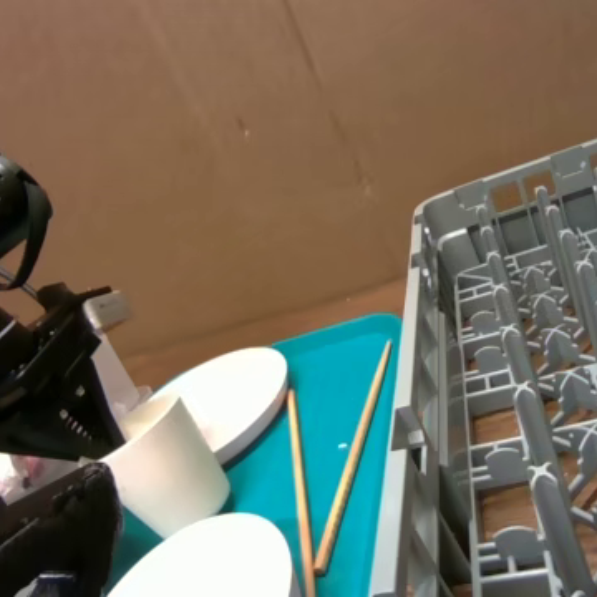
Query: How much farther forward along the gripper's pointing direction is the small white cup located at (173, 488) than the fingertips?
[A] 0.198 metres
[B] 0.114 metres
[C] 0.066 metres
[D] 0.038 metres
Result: A
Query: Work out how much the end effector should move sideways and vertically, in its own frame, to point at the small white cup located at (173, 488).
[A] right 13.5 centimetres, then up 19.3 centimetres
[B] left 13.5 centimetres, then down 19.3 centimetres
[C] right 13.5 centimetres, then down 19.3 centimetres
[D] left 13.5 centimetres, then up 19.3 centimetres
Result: B
